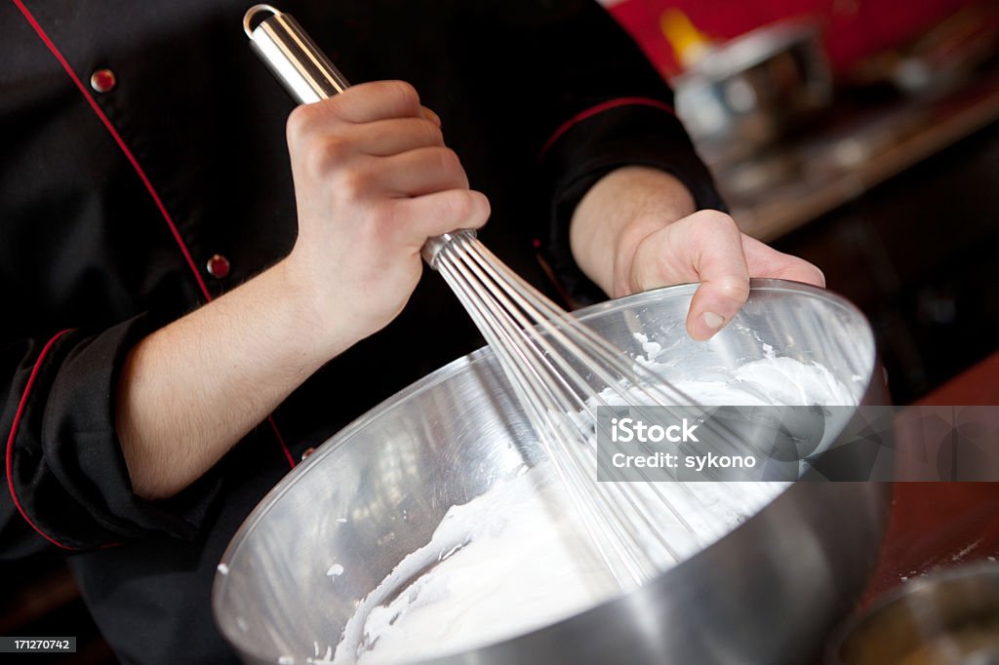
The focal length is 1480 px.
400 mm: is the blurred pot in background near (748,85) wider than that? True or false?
False
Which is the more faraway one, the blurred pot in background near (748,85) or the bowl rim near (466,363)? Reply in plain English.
The blurred pot in background is deeper.
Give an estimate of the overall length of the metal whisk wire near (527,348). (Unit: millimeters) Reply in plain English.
Probably 341 mm.
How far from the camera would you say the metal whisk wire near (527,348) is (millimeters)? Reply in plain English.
It's about 738 mm away.
